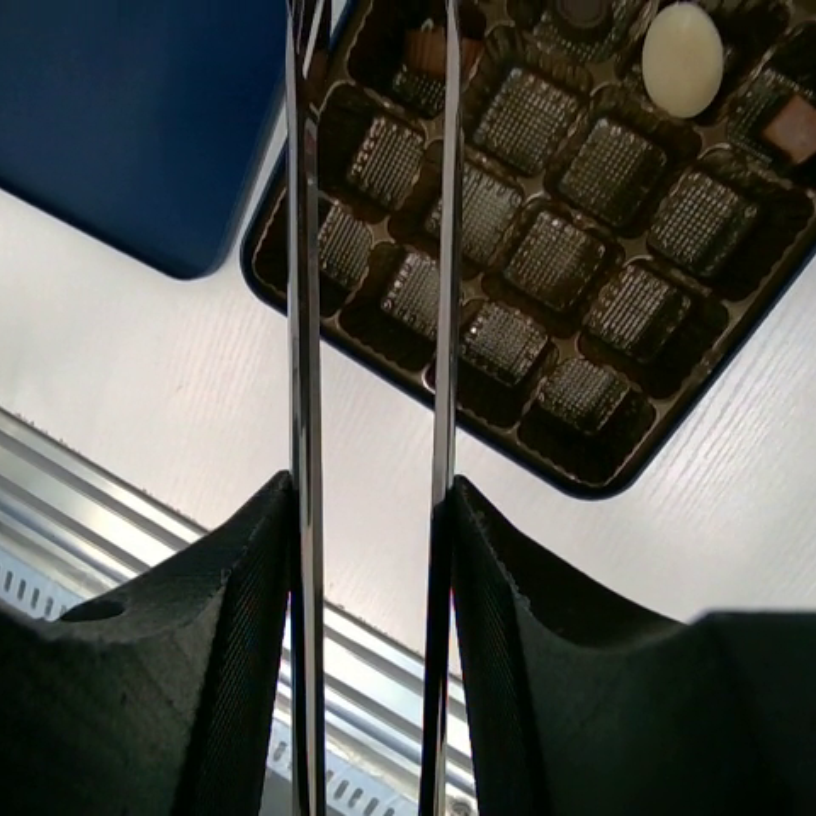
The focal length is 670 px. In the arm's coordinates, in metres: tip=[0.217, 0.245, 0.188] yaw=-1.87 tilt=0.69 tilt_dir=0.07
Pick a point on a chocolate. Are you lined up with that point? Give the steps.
Chocolate: at (798, 128)
Going straight down, the gripper lands at: (482, 362)
Error right in the image ≈ 0.110 m
Error up in the image ≈ 0.092 m
Image right, in the arm's axes = (cos(yaw), sin(yaw)) = (cos(-1.87), sin(-1.87)) = (-0.295, -0.956)
Image up, in the arm's axes = (-sin(yaw), cos(yaw)) = (0.956, -0.295)
Move = error right × image right + error up × image up = 0.110 × (-0.295, -0.956) + 0.092 × (0.956, -0.295) = (0.056, -0.132) m
New position = tip + move = (0.217, 0.245) + (0.056, -0.132) = (0.273, 0.113) m
Length of the move = √(0.056² + (-0.132)²) = 0.143 m
Lined up (within 0.02 m)? 0.143 ≥ 0.02, so no
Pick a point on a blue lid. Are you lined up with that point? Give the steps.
Blue lid: at (118, 114)
Going straight down, the gripper lands at: (482, 362)
Error right in the image ≈ -0.185 m
Error up in the image ≈ 0.116 m
Image right, in the arm's axes = (cos(yaw), sin(yaw)) = (cos(-1.87), sin(-1.87)) = (-0.295, -0.956)
Image up, in the arm's axes = (-sin(yaw), cos(yaw)) = (0.956, -0.295)
Move = error right × image right + error up × image up = -0.185 × (-0.295, -0.956) + 0.116 × (0.956, -0.295) = (0.165, 0.143) m
New position = tip + move = (0.217, 0.245) + (0.165, 0.143) = (0.382, 0.388) m
Length of the move = √(0.165² + 0.143²) = 0.218 m
Lined up (within 0.02 m)? 0.218 ≥ 0.02, so no
